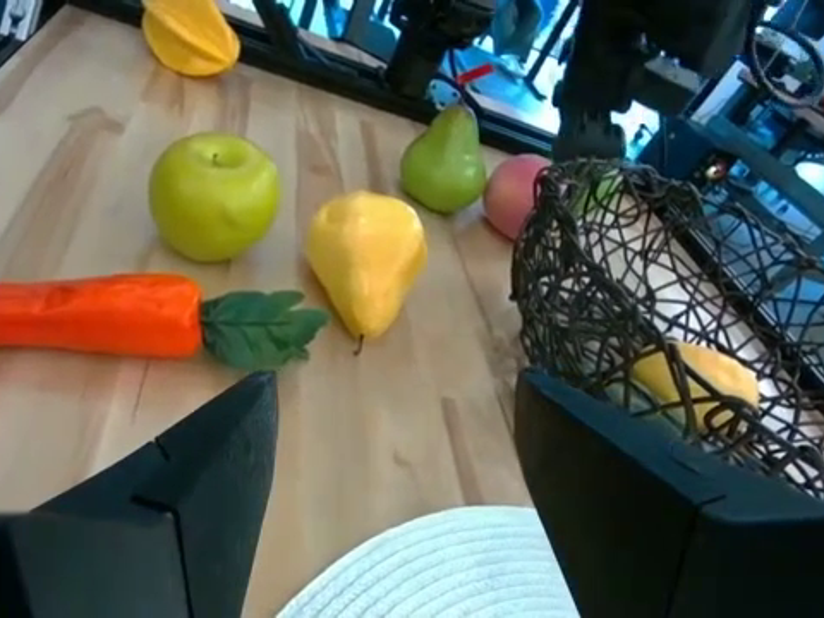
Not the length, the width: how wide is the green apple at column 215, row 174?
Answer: about 7 centimetres
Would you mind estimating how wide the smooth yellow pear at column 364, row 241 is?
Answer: about 7 centimetres
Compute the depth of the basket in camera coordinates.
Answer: about 61 centimetres
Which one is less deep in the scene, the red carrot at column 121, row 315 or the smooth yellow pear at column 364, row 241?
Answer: the red carrot
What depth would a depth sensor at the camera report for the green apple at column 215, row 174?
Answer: about 31 centimetres
